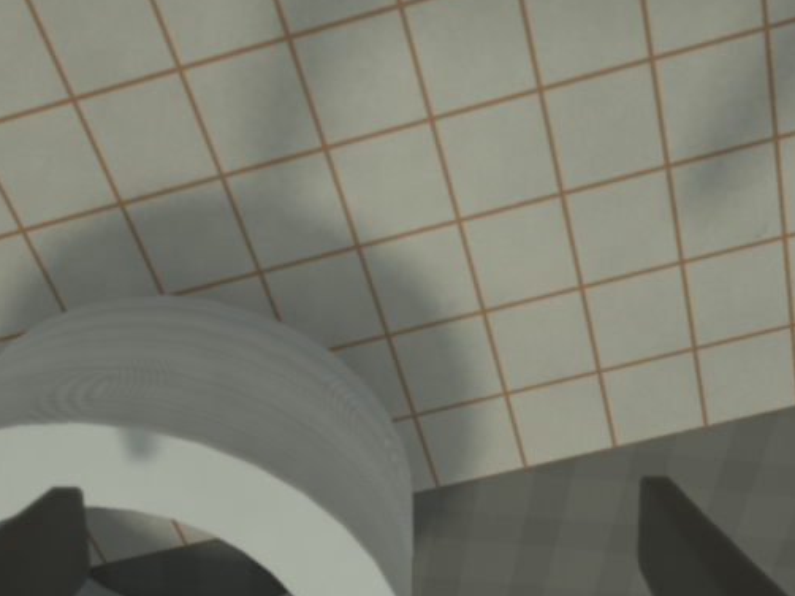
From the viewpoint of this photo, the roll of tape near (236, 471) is 5.0 inches away.
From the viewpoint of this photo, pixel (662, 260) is 6.5 inches away.
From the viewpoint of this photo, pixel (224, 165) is 6.1 inches away.
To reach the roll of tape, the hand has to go left.
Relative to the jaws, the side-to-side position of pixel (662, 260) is 2.4 inches right.
